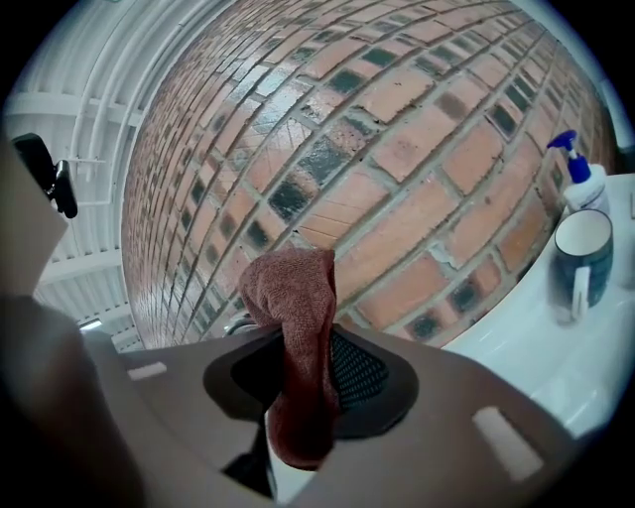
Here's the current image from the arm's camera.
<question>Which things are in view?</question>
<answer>Brick wall, cloth, mug, pump bottle, white surface, gripper</answer>
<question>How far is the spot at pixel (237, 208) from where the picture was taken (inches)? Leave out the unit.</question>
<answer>9</answer>
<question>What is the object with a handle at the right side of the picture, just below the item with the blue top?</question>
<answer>It is a dark mug with a pale interior.</answer>
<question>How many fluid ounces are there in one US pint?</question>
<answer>There are 16 US fluid ounces in one US pint.</answer>
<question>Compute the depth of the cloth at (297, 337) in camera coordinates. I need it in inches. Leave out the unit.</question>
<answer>3</answer>
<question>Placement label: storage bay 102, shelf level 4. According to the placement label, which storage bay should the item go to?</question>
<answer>The item should go to storage bay 102.</answer>
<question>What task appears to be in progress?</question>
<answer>Handling a cloth, possibly for wiping</answer>
